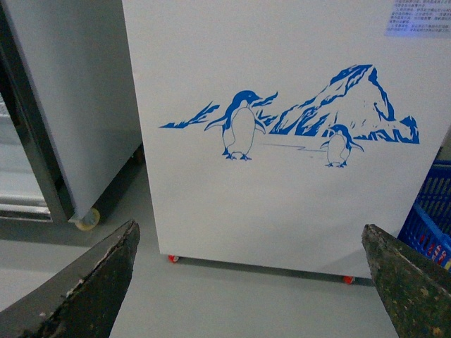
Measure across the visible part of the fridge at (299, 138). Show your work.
Actual size ≈ 48.0 cm
Edges: (143, 138), (443, 138)
Apparent size = 443 − 143 = 300 px
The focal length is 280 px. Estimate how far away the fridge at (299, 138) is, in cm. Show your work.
Depth = focal length × actual size / apparent size = 280 × 48.0 / 300 = 44.8 cm
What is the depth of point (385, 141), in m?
0.43
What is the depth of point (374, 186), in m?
0.48
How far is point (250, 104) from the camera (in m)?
0.43
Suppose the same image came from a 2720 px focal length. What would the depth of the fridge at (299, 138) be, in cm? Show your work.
Depth = focal length × actual size / apparent size = 2720 × 48.0 / 300 = 435.2 cm
